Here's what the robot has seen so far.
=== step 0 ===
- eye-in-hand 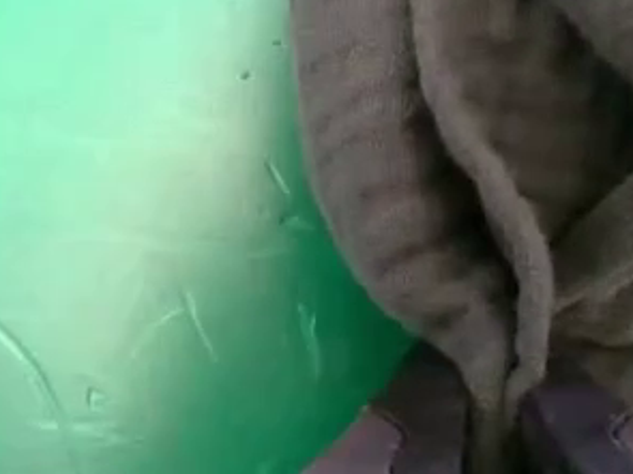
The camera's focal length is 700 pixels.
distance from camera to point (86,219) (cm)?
about 11.1 centimeters
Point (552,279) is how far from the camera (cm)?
about 10.1 centimeters
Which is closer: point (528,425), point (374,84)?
point (528,425)
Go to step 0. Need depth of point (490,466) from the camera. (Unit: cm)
about 8.1 centimeters
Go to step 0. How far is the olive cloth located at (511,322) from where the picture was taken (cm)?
about 9.3 centimeters
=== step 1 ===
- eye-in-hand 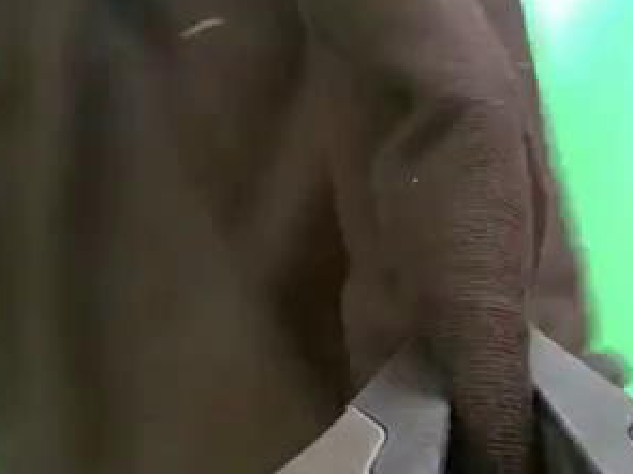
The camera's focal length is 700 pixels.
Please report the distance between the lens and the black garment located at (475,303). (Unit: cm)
about 8.6 centimeters
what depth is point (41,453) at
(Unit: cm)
about 20.6 centimeters
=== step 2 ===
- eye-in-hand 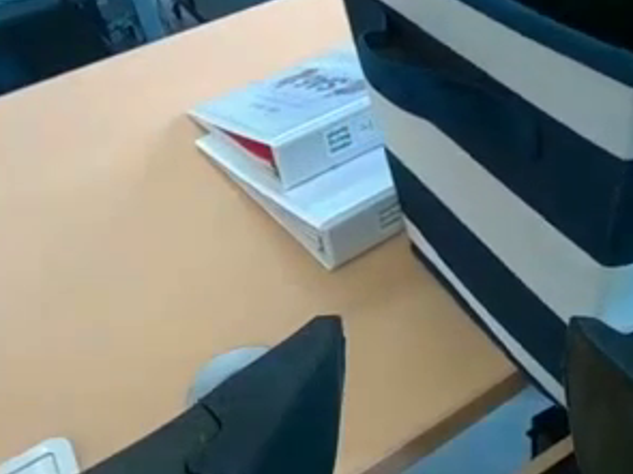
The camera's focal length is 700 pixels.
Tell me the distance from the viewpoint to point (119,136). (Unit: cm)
about 83.8 centimeters
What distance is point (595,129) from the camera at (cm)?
about 26.3 centimeters
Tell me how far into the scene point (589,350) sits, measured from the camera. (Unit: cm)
about 9.4 centimeters
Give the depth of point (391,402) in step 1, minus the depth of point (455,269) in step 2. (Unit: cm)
-39.6 centimeters
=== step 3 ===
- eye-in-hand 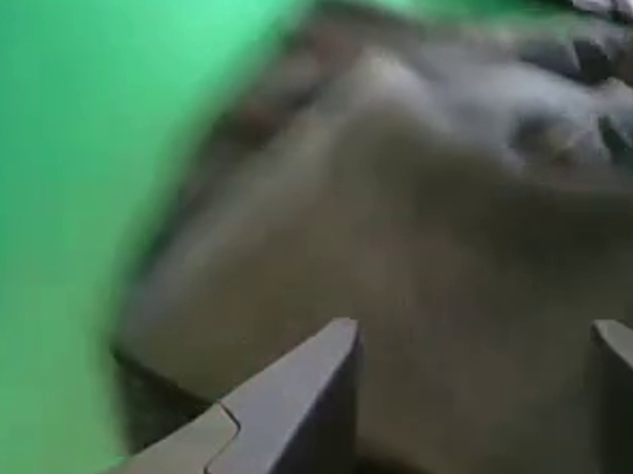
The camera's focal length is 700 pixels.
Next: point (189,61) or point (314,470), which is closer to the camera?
point (314,470)
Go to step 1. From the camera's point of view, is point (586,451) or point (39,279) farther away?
point (39,279)
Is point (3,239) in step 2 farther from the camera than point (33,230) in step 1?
yes
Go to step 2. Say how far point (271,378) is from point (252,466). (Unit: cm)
about 1.9 centimeters
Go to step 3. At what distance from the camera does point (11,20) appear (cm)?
about 42.6 centimeters
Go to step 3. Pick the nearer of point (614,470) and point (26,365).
point (614,470)
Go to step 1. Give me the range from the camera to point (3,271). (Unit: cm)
about 22.0 centimeters
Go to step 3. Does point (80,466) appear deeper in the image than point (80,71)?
no
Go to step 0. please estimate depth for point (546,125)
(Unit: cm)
about 10.6 centimeters
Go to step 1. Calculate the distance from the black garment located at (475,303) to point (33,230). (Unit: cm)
about 16.8 centimeters
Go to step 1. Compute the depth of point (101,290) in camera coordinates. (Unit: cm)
about 21.0 centimeters
